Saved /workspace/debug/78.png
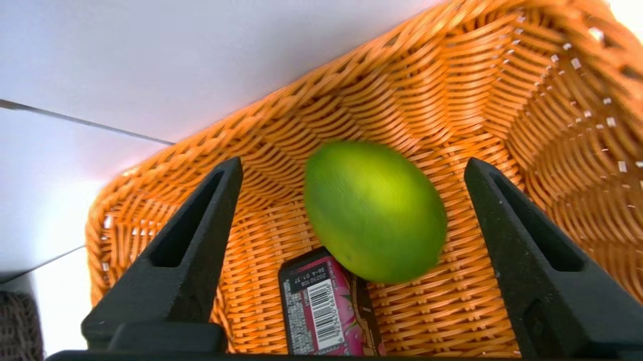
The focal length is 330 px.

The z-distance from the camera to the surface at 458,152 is 0.202 m.
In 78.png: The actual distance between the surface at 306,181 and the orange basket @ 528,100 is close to 0.121 m.
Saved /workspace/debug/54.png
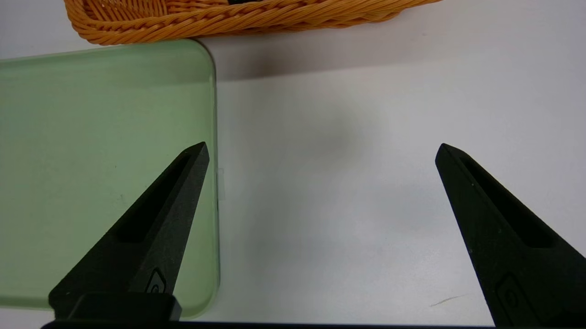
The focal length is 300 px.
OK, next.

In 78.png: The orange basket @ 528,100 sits 0.161 m from the camera.
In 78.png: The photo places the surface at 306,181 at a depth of 0.182 m.
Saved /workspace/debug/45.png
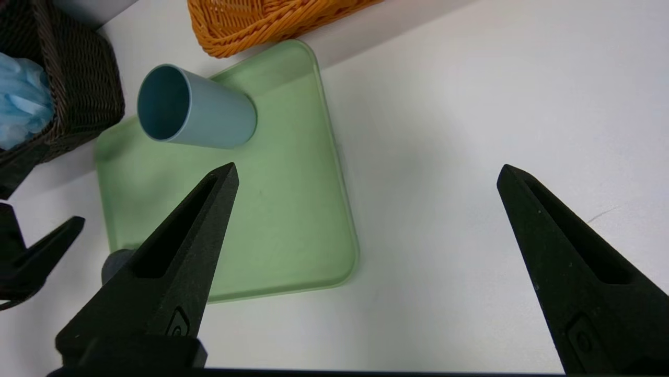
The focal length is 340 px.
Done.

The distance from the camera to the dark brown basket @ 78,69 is 0.430 m.
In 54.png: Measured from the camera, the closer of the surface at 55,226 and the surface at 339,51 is the surface at 339,51.
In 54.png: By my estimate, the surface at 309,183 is 0.274 m from the camera.
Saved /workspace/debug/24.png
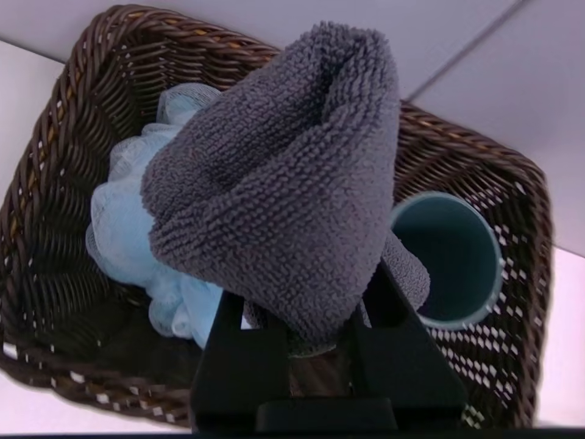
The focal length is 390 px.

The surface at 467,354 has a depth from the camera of 0.270 m.
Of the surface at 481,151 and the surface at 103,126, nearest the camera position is the surface at 103,126.
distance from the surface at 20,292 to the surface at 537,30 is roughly 0.264 m
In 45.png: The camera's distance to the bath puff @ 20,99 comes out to 0.449 m.
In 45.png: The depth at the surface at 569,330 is 0.076 m.
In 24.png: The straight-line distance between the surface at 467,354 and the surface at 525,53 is 0.186 m.
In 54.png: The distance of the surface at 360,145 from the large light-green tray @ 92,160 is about 0.279 m.
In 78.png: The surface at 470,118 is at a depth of 0.190 m.
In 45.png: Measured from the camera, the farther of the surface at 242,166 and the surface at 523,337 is the surface at 242,166.
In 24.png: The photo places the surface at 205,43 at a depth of 0.219 m.
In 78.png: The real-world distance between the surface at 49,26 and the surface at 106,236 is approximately 0.150 m.
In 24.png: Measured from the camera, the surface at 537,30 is 0.182 m away.
